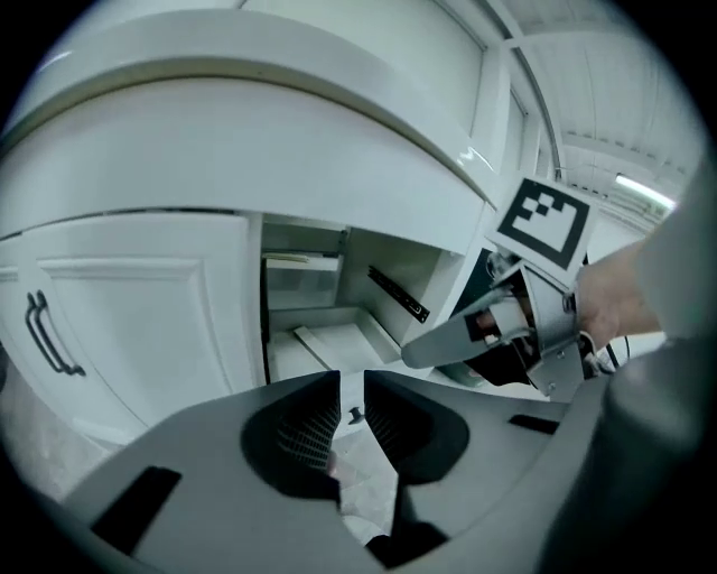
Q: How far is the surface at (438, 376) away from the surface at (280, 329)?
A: roughly 86 cm
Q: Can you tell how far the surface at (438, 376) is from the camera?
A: roughly 81 cm
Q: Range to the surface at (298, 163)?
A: roughly 10 cm
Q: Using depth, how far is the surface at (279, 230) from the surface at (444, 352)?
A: roughly 52 cm
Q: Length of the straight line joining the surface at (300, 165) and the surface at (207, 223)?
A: roughly 8 cm
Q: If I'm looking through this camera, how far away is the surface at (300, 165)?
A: roughly 10 cm
